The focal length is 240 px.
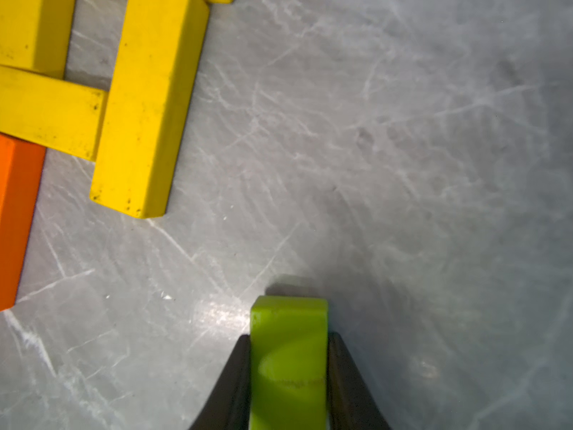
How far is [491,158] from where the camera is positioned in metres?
0.08

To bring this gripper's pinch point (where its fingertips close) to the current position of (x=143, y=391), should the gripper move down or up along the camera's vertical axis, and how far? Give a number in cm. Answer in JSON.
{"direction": "down", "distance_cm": 3.3}

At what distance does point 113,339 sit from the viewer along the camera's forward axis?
12.6 centimetres

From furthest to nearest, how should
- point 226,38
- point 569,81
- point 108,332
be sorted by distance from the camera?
point 108,332, point 226,38, point 569,81

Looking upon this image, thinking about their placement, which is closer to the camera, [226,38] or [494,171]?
[494,171]

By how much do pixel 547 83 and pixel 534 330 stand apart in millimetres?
79

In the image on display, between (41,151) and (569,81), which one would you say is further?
(41,151)

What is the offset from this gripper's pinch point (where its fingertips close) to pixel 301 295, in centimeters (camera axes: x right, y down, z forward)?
(0.4, -1.8, 0.5)

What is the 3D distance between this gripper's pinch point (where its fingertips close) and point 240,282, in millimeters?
33

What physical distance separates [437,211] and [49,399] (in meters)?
0.22

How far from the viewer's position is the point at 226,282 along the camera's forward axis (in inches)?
4.32

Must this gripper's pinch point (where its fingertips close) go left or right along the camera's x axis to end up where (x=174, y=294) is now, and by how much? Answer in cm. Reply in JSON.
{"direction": "left", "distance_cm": 5.5}

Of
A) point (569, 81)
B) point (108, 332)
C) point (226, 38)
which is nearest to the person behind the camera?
point (569, 81)

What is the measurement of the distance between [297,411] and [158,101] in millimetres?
123

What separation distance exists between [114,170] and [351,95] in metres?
0.10

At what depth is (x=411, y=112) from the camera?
0.09 meters

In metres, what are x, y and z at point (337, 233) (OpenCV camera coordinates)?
(0.021, 0.007, 0.097)

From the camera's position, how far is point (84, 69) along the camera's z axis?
126mm

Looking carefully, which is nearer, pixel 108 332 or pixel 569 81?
pixel 569 81

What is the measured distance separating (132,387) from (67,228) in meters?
0.09

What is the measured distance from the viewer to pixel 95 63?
0.12m

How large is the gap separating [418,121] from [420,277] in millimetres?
55

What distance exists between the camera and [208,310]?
0.11 metres

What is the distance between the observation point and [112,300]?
0.13 metres

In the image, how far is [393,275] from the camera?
3.65 inches

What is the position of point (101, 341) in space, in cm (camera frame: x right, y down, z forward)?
(-9.7, 6.1, 12.8)

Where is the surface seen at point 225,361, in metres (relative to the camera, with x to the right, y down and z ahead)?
(-0.028, 0.062, 0.111)
